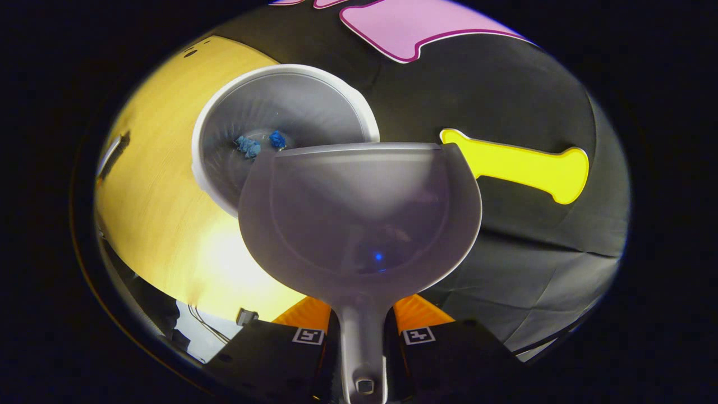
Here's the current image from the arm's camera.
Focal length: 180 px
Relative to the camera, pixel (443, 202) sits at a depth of 15.5 cm.
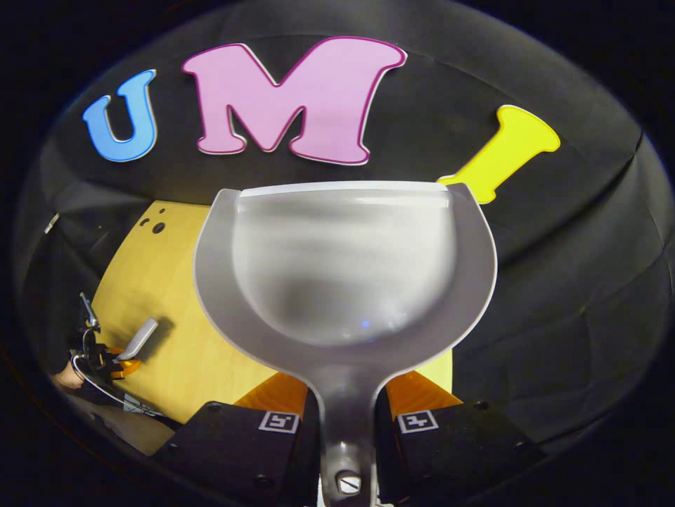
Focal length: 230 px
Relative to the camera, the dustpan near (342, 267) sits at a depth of 15.9 cm.
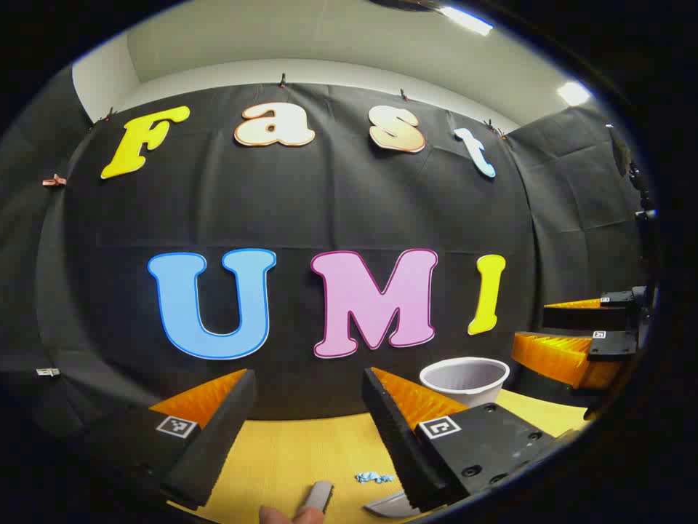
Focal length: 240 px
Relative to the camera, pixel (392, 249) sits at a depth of 62.3 cm.
